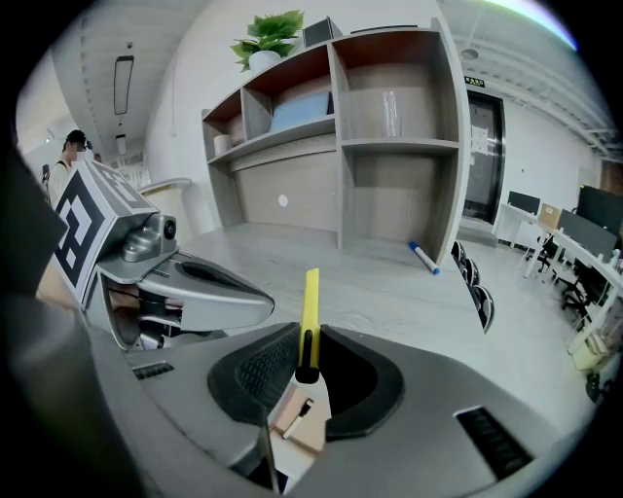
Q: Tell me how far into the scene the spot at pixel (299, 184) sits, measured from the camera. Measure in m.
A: 0.521 m
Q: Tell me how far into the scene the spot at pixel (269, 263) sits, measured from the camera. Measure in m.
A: 0.372 m
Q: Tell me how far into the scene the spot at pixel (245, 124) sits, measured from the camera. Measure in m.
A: 0.363 m
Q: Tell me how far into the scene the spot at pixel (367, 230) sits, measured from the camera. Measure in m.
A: 0.466 m
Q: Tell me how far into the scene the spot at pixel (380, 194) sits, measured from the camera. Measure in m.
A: 0.399 m
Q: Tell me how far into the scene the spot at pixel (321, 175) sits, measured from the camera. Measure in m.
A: 0.464 m
